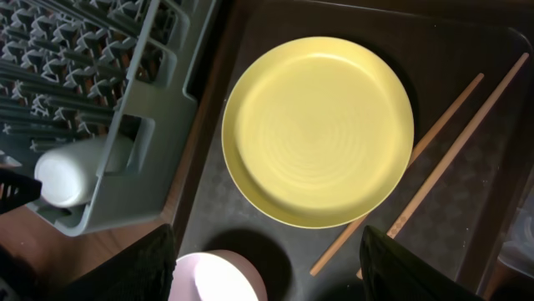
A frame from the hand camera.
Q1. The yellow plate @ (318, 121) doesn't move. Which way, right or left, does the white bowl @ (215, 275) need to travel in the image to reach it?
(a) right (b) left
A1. a

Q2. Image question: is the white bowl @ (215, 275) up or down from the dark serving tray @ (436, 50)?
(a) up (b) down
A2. b

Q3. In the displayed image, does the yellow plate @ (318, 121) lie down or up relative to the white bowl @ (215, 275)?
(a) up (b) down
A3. a

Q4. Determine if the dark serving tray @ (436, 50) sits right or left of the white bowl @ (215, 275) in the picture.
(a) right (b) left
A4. a

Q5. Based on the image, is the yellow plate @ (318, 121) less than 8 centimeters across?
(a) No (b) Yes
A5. a

